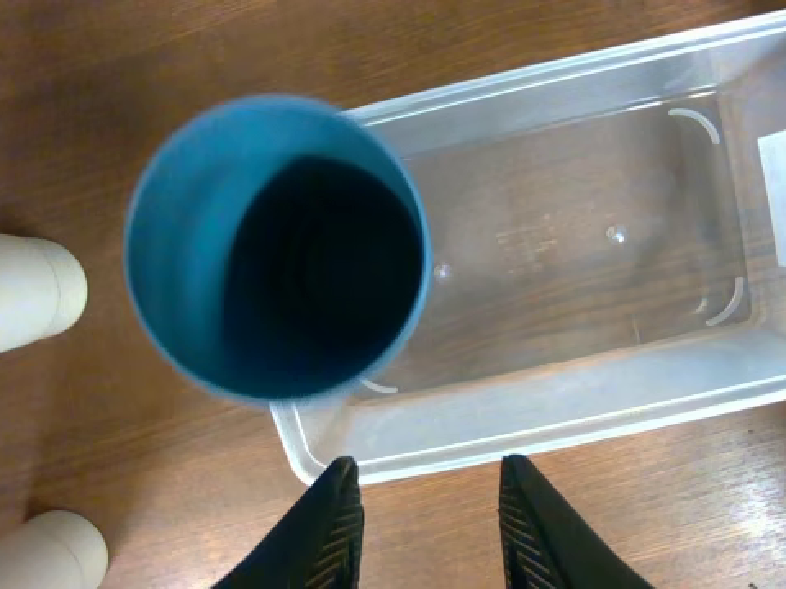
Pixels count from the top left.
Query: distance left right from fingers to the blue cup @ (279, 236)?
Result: left by 8.0 centimeters
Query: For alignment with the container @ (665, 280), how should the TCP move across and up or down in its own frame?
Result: right by 15.6 centimeters; down by 7.7 centimeters
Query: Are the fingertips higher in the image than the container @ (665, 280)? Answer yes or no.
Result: no
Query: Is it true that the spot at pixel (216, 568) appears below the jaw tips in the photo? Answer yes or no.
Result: yes
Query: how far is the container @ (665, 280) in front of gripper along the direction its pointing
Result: approximately 25.7 centimeters
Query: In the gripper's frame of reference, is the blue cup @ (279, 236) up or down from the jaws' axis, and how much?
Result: down by 2.1 centimeters
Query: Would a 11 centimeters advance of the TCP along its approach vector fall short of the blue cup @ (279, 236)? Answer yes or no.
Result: yes
